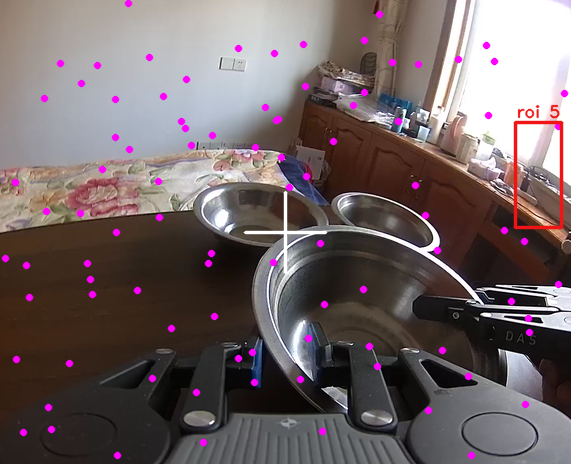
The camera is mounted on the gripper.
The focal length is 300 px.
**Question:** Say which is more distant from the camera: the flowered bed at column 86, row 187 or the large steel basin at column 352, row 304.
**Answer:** the flowered bed

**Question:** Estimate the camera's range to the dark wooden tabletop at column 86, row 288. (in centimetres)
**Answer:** 21.7 centimetres

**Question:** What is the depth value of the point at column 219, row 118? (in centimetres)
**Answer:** 195.8 centimetres

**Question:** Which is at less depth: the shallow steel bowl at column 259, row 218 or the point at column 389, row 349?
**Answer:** the point at column 389, row 349

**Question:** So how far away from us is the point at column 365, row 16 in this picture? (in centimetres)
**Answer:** 189.9 centimetres

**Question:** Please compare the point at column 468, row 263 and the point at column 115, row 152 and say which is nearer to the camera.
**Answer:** the point at column 468, row 263

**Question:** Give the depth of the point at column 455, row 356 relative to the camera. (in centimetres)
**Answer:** 17.3 centimetres

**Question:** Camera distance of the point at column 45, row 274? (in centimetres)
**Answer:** 21.5 centimetres

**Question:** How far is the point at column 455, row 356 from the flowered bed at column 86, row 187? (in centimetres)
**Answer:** 114.0 centimetres

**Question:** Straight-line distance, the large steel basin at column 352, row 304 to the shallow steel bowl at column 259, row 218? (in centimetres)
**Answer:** 15.5 centimetres

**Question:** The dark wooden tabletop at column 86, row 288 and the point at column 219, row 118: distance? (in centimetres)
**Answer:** 195.6 centimetres

